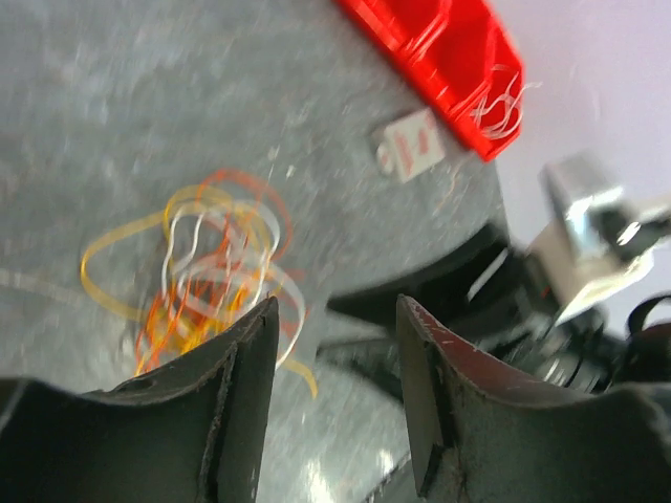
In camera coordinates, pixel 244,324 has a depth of 11.5 centimetres.
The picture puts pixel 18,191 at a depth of 24.2 centimetres.
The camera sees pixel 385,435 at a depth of 46.5 centimetres.
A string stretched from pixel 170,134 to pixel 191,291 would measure 12.1 centimetres.
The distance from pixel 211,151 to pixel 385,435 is 35.4 centimetres.
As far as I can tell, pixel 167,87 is 31.4 centimetres from the camera.
